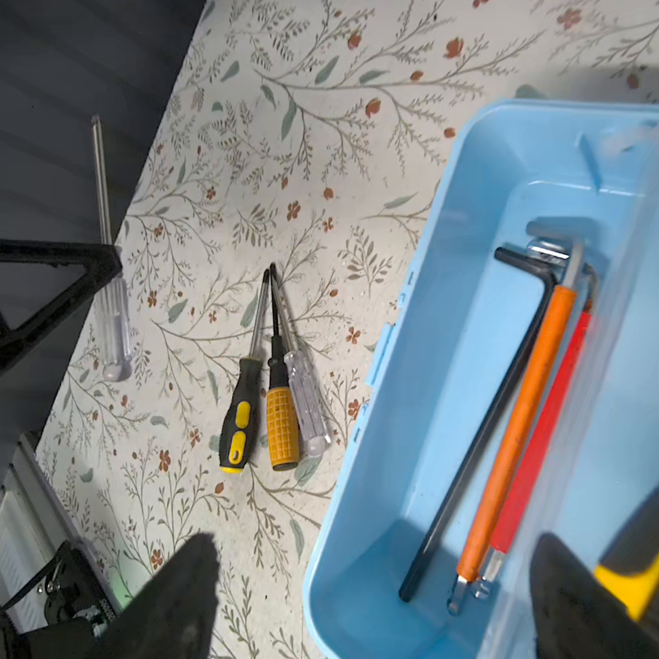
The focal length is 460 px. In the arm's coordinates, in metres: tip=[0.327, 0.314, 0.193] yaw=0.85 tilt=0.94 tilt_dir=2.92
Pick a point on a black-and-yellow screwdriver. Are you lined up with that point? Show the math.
Black-and-yellow screwdriver: at (241, 418)
Spot straight below the gripper: (558, 499)
Offset right in the image ≈ -0.227 m
Offset up in the image ≈ 0.049 m
Image right, in the arm's axes = (cos(yaw), sin(yaw)) = (cos(0.85), sin(0.85)) = (0.660, 0.751)
Image up, in the arm's axes = (-sin(yaw), cos(yaw)) = (-0.751, 0.660)
Move = offset right × image right + offset up × image up = -0.227 × (0.660, 0.751) + 0.049 × (-0.751, 0.660) = (-0.187, -0.138) m
New position = tip + move = (0.327, 0.314) + (-0.187, -0.138) = (0.140, 0.176) m
Distance to move = √((-0.187)² + (-0.138)²) = 0.232 m
Lined up (within 0.02 m)? 0.232 ≥ 0.02, so no
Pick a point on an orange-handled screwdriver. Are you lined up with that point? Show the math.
Orange-handled screwdriver: at (562, 297)
Spot straight below the gripper: (558, 499)
Offset right in the image ≈ 0.019 m
Offset up in the image ≈ 0.094 m
Image right, in the arm's axes = (cos(yaw), sin(yaw)) = (cos(0.85), sin(0.85)) = (0.660, 0.751)
Image up, in the arm's axes = (-sin(yaw), cos(yaw)) = (-0.751, 0.660)
Move = offset right × image right + offset up × image up = 0.019 × (0.660, 0.751) + 0.094 × (-0.751, 0.660) = (-0.058, 0.076) m
New position = tip + move = (0.327, 0.314) + (-0.058, 0.076) = (0.269, 0.390) m
Distance to move = √((-0.058)² + 0.076²) = 0.096 m
Lined up (within 0.02 m)? 0.096 ≥ 0.02, so no
